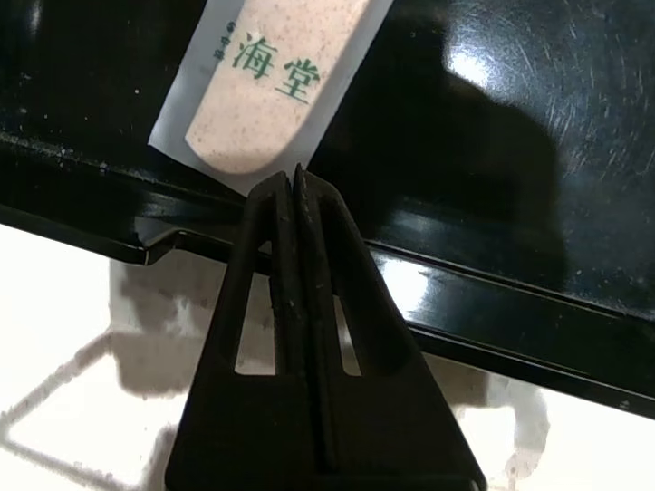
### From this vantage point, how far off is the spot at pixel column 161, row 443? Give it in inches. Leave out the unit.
7.0

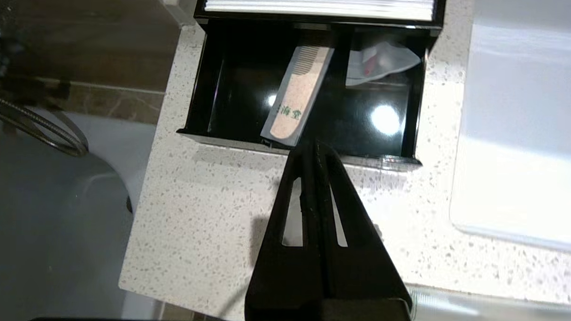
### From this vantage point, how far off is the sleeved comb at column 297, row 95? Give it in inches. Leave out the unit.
12.0

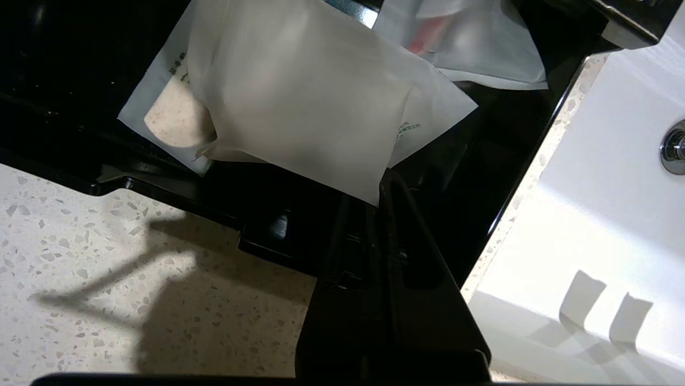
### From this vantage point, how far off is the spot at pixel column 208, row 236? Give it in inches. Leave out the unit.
6.6

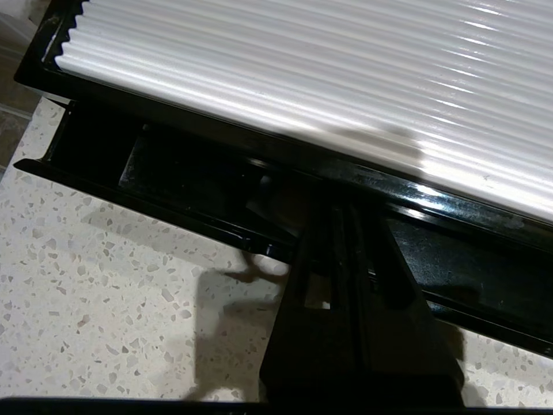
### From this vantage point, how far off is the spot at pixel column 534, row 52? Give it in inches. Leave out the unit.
3.9

